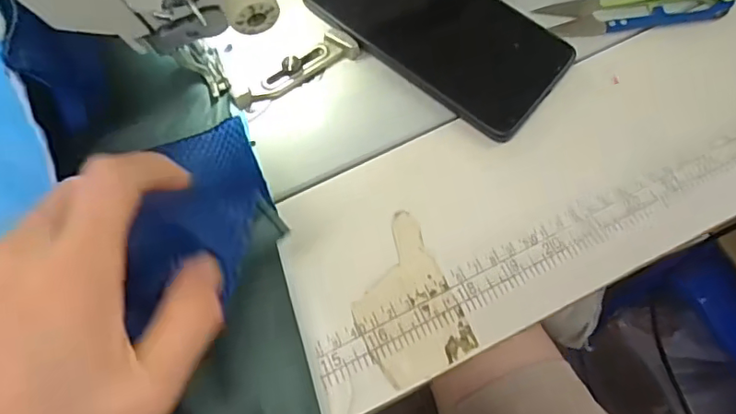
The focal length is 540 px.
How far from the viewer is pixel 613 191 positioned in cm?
28.7

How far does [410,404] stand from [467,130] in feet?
0.981

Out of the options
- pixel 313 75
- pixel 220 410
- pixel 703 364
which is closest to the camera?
pixel 220 410

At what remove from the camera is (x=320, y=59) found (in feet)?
1.075

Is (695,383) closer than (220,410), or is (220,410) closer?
(220,410)

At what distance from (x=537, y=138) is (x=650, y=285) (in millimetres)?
347

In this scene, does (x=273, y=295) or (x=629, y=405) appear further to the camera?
(x=629, y=405)

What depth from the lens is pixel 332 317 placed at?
283 millimetres

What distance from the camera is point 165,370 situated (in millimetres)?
198

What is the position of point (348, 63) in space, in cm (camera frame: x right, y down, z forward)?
(-1.2, -9.0, 33.1)

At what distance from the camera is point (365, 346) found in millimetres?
277

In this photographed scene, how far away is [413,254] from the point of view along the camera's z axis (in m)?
0.290

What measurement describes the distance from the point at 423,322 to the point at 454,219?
5.8 centimetres

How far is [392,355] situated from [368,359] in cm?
1.2

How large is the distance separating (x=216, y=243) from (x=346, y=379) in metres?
0.097

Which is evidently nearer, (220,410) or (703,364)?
(220,410)

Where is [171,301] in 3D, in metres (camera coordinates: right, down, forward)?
(-0.073, 0.035, 0.209)

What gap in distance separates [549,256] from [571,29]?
0.144 metres

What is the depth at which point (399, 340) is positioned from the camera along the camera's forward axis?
27.7cm

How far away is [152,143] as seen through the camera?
0.307m

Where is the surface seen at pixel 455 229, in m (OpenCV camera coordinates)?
(0.048, 0.012, 0.291)

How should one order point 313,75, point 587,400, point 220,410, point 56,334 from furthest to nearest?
point 587,400, point 313,75, point 220,410, point 56,334

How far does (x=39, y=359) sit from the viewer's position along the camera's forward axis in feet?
0.603
